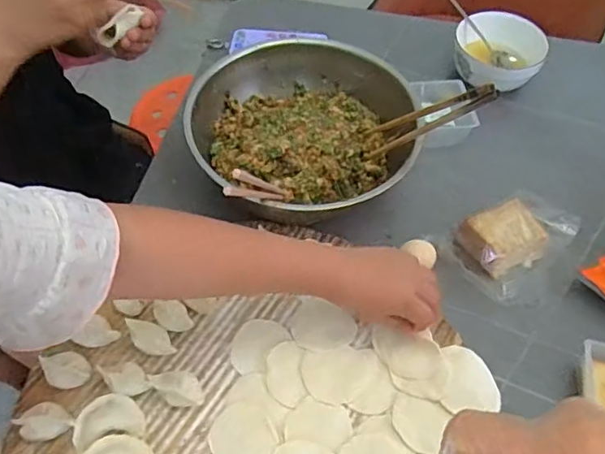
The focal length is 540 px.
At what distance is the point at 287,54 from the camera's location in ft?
2.282

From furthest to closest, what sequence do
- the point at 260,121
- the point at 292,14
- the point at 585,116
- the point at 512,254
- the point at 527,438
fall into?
1. the point at 292,14
2. the point at 585,116
3. the point at 260,121
4. the point at 512,254
5. the point at 527,438

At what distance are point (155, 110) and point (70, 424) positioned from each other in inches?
32.38

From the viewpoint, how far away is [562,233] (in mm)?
577

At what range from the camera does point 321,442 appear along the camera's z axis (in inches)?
19.14

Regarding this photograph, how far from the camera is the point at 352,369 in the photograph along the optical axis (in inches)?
20.73

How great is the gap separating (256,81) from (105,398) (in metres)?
0.423

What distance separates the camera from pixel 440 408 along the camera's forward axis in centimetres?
49.8

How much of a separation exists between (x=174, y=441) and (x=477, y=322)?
32.4 cm

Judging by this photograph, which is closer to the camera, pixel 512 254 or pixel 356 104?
pixel 512 254

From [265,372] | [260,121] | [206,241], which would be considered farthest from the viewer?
[260,121]

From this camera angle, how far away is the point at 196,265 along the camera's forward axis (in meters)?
0.433

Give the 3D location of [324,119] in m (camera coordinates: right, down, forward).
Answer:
(0.027, -0.130, 0.659)

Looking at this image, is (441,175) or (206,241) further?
(441,175)

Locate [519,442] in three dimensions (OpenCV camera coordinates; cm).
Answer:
(7.1, 7.0, 17.7)

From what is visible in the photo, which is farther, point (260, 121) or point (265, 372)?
point (260, 121)

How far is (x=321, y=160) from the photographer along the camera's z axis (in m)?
0.633

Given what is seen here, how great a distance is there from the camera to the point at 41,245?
33.7cm

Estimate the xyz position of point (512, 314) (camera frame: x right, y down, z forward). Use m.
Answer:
(0.223, 0.093, 0.576)

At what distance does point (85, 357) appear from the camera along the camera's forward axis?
52.6 cm

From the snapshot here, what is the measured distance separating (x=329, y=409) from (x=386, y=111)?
37.8 centimetres

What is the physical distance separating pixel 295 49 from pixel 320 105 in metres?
0.082

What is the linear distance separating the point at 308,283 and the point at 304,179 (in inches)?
7.17
